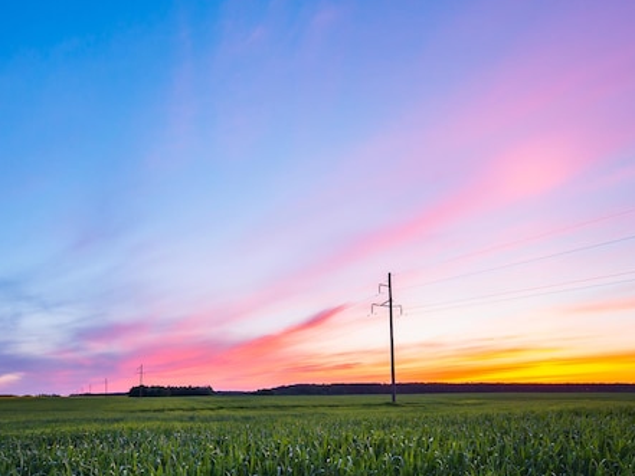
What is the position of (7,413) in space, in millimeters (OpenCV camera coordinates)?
(-30977, 17667, 54917)

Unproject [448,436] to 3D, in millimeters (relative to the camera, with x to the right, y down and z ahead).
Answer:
(3474, 5358, 15811)

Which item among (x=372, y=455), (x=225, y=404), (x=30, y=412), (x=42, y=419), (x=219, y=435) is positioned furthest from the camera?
(x=225, y=404)

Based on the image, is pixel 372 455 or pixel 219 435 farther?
pixel 219 435

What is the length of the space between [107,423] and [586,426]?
26532 millimetres

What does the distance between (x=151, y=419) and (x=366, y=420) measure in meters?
21.1

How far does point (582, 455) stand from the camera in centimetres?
1281

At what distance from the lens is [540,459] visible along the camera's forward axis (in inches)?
488

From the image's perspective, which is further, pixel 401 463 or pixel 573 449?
pixel 573 449

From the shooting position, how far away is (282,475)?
10102 millimetres

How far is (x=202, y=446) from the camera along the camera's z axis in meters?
13.2

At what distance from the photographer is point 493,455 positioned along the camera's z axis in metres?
12.4

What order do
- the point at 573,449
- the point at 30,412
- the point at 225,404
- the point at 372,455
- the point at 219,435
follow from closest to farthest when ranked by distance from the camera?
the point at 372,455
the point at 573,449
the point at 219,435
the point at 30,412
the point at 225,404

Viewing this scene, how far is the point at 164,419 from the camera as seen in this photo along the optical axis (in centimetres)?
3967

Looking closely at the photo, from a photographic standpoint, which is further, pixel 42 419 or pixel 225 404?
pixel 225 404

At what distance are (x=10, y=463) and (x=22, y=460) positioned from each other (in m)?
0.24

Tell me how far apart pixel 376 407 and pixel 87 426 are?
119ft

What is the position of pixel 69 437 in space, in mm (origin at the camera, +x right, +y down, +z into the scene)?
(-8276, 6714, 18511)

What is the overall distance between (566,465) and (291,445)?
5.70 metres

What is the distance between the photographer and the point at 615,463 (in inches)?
497

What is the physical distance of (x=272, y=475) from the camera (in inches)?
390

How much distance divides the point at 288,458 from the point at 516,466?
4.61 metres

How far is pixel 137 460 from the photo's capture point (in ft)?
35.8
